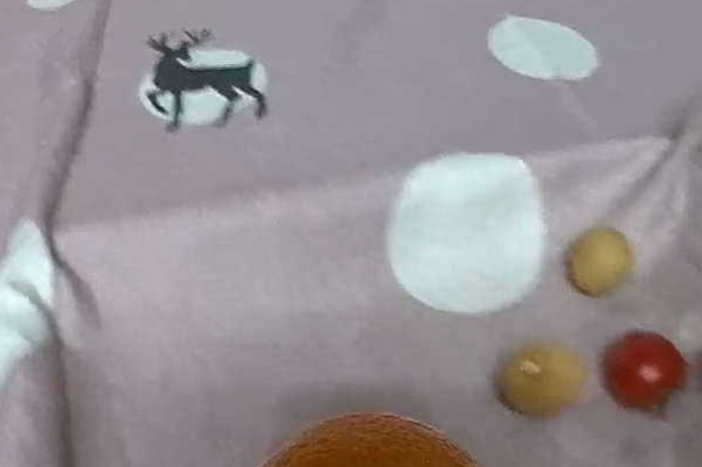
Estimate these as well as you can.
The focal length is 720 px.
The camera's distance to the small yellow fruit seen at (538, 379) comes out to 23 centimeters.
The true width of the small yellow fruit seen at (538, 379) is 3 centimeters.
The pink polka-dot cloth seen at (190, 95) has a depth from the camera of 36 centimeters.
